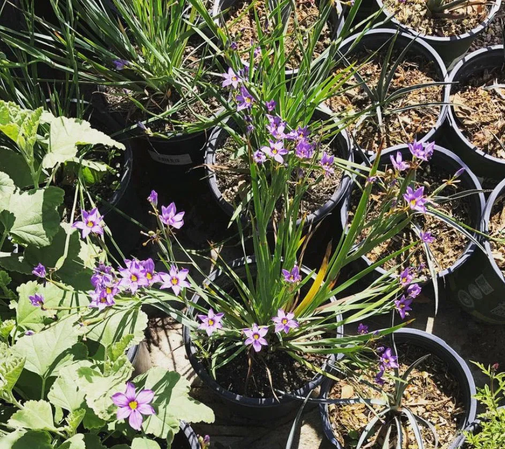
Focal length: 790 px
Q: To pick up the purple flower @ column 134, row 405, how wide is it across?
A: around 3.9 cm
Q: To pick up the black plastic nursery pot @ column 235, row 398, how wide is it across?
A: around 16.2 cm
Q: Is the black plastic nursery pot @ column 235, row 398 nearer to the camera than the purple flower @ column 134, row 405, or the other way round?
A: the purple flower
